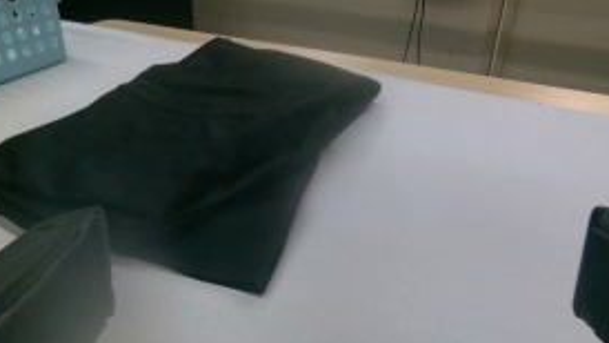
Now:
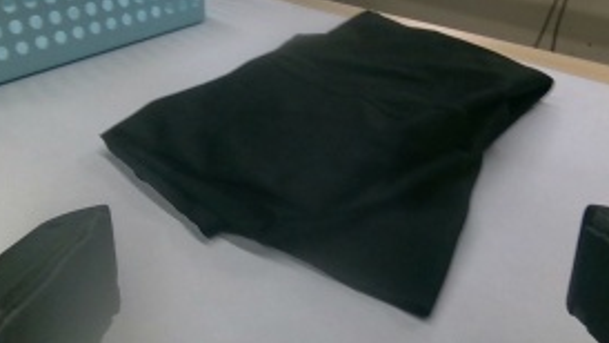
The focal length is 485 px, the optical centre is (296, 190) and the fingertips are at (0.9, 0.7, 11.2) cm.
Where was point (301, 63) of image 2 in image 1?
[155, 90]
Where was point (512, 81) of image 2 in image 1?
[339, 87]
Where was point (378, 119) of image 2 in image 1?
[220, 131]
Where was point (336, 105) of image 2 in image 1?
[184, 124]
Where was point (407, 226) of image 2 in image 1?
[245, 220]
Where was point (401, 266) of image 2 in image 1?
[238, 254]
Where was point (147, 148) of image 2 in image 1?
[0, 183]
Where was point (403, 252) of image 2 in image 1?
[241, 243]
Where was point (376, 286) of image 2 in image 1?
[217, 274]
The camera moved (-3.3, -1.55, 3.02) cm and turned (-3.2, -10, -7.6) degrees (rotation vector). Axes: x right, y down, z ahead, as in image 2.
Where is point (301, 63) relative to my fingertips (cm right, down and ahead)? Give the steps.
Match in image 1: (155, 90)
Lens distortion: small
Without the rotation = (155, 90) rotated by (3.2, 10, 7.6) degrees = (257, 53)
Shift in x = 257 - 301 = -44 px
Pixels from centre = 257 - 296 = -39 px
Depth = (focal length × move right - pixels from centre × move ahead) / shift = (485 × (-3.3) - (-39) × 3.02) / (-44) = (-1600.5 - (-117.78)) / (-44) = -1482.72 / (-44) = 33.7 cm
Right of the camera = (x - centre x) × depth / focal length = (301 - 296) × 33.7 / 485 = 0.3 cm
Down from the camera = (y - centre y) × depth / focal length = (63 - 190) × 33.7 / 485 = -8.8 cm
Offset = (right, down, depth) - fingertips = (0.3, -8.8, 33.7) - (0.9, 0.7, 11.2) = (-0.6, -9.5, 22.5) cm
Between the fingers? no
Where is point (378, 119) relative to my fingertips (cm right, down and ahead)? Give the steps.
Match in image 1: (220, 131)
Lens distortion: small
Without the rotation = (220, 131) rotated by (3.2, 10, 7.6) degrees = (315, 100)
Shift in x = 315 - 378 = -63 px
Pixels from centre = 315 - 296 = 19 px
Depth = (focal length × move right - pixels from centre × move ahead) / shift = (485 × (-3.3) - 19 × 3.02) / (-63) = (-1600.5 - 57.38) / (-63) = -1657.88 / (-63) = 26.3 cm
Right of the camera = (x - centre x) × depth / focal length = (378 - 296) × 26.3 / 485 = 4.4 cm
Down from the camera = (y - centre y) × depth / focal length = (119 - 190) × 26.3 / 485 = -3.9 cm
Offset = (right, down, depth) - fingertips = (4.4, -3.9, 26.3) - (0.9, 0.7, 11.2) = (3.5, -4.6, 15.1) cm
Between the fingers? no
